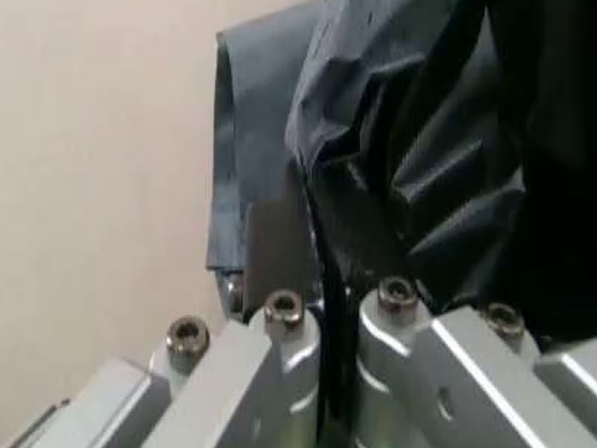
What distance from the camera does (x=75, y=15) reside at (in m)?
0.360

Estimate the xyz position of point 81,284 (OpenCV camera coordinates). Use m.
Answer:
(-0.192, 0.040, 0.407)

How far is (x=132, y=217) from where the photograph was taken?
1.244ft

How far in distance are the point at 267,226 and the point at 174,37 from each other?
26.2 centimetres

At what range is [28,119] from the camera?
39.2cm

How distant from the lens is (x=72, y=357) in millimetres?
425

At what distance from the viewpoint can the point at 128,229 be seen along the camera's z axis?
0.383 m

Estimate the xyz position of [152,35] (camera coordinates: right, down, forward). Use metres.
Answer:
(-0.110, -0.107, 0.345)

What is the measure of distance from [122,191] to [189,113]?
0.265 feet

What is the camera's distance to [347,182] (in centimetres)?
12.3

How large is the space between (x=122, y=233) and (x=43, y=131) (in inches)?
3.92

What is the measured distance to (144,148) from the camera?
1.196ft

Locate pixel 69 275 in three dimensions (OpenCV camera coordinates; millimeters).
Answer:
(-204, 35, 409)

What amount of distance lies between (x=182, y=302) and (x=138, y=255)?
0.156 feet

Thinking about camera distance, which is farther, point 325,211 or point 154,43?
point 154,43

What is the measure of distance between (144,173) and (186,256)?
2.37 inches

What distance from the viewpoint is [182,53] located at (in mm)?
341

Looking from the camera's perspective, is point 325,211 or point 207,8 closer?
point 325,211

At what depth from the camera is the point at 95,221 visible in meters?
0.391

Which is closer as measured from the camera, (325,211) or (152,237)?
(325,211)

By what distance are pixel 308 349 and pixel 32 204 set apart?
0.399 m
